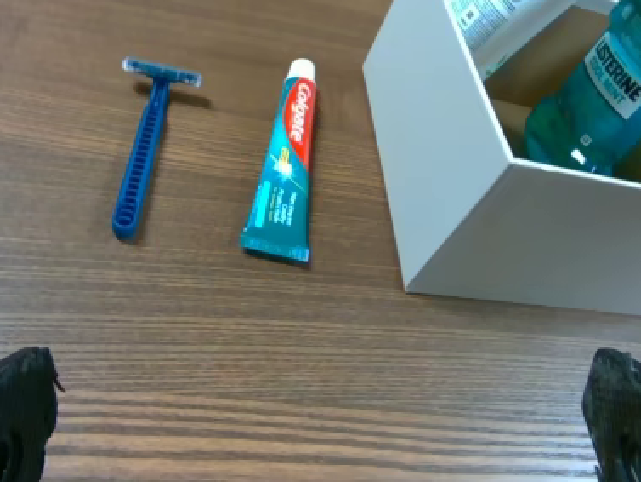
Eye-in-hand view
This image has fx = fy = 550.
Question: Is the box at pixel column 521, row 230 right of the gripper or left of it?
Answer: Right!

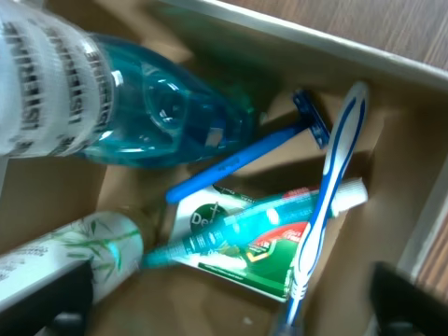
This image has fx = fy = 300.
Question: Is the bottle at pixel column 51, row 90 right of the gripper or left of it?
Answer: Left!

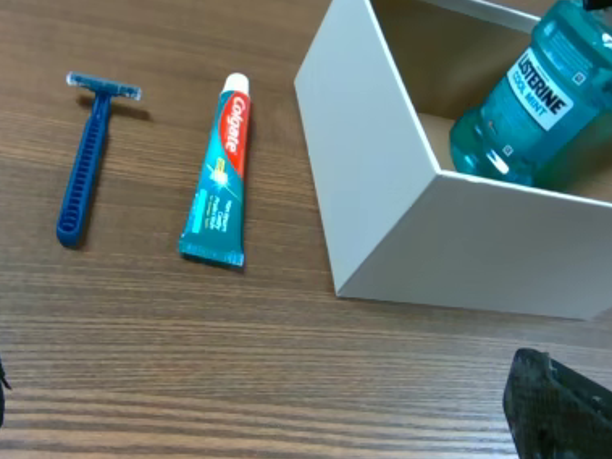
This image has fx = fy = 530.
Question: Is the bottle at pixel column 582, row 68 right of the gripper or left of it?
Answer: Right!

